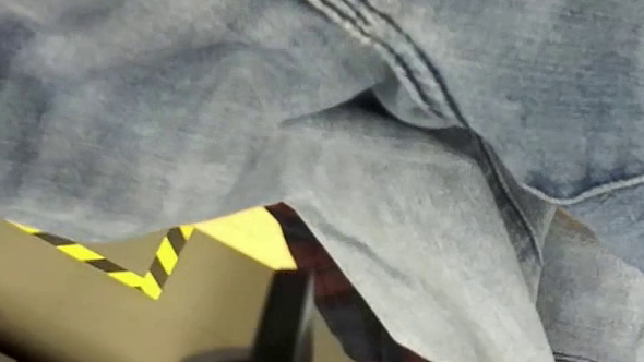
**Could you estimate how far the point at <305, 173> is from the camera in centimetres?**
29.1

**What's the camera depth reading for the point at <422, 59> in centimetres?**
18.2

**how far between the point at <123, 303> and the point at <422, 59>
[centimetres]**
197.1

